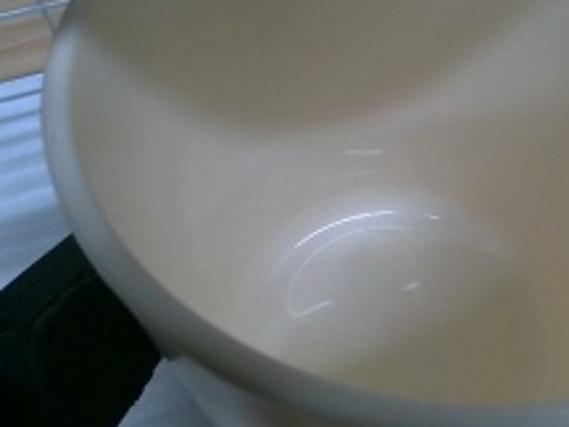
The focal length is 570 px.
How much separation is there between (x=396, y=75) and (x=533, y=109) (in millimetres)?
26

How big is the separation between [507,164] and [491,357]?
0.039 metres

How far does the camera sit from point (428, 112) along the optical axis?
114mm

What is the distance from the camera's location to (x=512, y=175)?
4.42 inches

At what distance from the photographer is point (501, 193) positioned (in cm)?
11.7

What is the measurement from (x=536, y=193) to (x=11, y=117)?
15.3 centimetres

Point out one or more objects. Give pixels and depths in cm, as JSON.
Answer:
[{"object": "cream cup", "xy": [464, 164], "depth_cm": 11.9}]

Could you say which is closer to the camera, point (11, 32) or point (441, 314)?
point (441, 314)

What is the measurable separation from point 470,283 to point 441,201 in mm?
20

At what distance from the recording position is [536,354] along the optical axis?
0.106 metres

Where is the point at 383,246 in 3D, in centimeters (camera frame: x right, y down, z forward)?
(2.2, 0.7, 12.8)

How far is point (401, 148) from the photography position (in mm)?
122

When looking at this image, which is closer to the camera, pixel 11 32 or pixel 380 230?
pixel 380 230

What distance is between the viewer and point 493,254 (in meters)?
0.123

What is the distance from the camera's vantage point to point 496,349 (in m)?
0.109

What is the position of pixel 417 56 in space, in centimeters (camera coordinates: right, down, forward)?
(2.5, -2.9, 10.3)

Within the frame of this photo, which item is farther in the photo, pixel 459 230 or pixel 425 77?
pixel 459 230

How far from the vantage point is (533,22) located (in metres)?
0.092
